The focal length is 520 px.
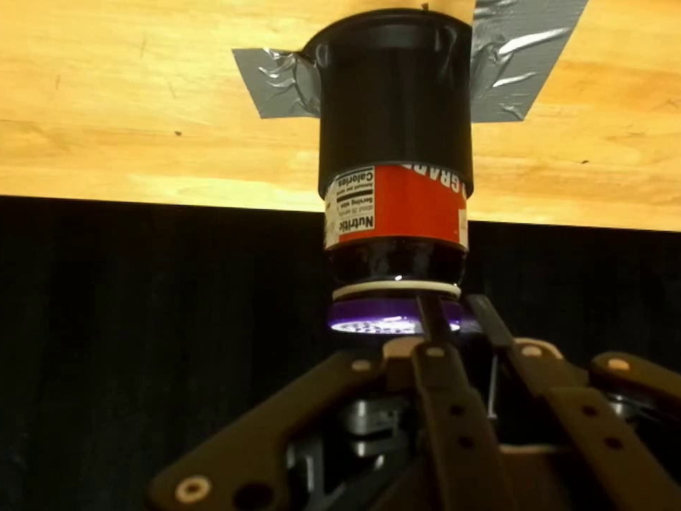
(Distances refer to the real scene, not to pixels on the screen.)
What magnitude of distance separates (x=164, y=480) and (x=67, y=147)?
0.365 meters

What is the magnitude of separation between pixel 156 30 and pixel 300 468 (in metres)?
0.226

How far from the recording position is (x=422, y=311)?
6.09 inches

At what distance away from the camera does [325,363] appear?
11.9 cm

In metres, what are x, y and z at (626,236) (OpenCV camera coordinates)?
(0.395, -0.026, 0.705)

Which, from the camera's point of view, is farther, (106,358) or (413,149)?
(106,358)

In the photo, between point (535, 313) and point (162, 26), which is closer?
point (162, 26)

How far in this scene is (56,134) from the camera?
1.196 ft

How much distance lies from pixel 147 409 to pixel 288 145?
35.3cm

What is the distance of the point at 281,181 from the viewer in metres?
0.447

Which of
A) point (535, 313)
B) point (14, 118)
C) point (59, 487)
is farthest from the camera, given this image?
point (535, 313)

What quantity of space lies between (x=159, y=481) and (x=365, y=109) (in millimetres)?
190

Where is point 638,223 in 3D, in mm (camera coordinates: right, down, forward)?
(326, -35, 558)

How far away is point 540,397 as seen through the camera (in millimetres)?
110

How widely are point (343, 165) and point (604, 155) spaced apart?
0.240 metres

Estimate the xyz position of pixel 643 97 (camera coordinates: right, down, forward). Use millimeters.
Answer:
(178, -93, 300)

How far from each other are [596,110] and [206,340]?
0.452m

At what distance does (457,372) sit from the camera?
0.373 ft

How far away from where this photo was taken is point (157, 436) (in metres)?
0.563

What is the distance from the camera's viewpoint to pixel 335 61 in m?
0.248

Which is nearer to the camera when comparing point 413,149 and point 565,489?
point 565,489

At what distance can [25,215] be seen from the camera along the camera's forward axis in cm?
58.0

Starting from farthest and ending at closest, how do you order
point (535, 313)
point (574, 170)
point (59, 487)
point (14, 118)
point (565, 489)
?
point (535, 313)
point (59, 487)
point (574, 170)
point (14, 118)
point (565, 489)
